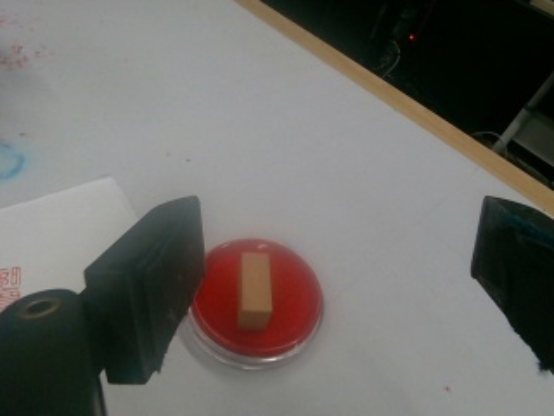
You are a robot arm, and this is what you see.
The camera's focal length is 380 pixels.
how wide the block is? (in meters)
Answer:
0.015 m.
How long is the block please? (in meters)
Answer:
0.040 m.
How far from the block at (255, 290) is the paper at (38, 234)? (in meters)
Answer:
0.136 m.
